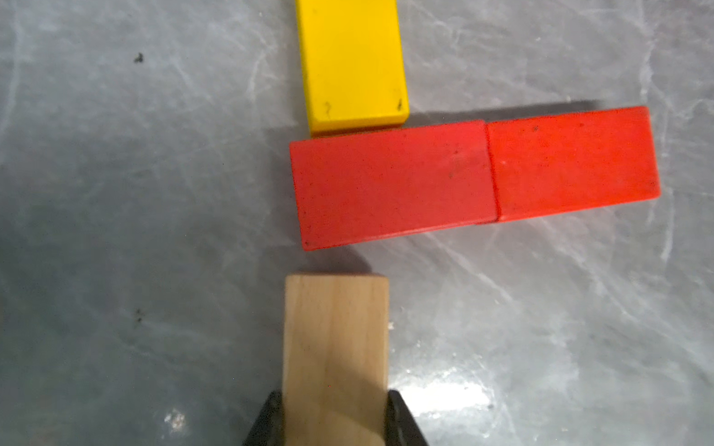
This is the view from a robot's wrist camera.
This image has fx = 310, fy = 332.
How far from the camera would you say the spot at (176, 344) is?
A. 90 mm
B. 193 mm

A

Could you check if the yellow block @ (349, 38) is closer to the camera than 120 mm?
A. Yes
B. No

A

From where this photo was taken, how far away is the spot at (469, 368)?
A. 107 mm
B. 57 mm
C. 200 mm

A

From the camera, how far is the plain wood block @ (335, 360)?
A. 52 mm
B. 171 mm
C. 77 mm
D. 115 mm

C

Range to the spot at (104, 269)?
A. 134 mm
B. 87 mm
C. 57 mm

B

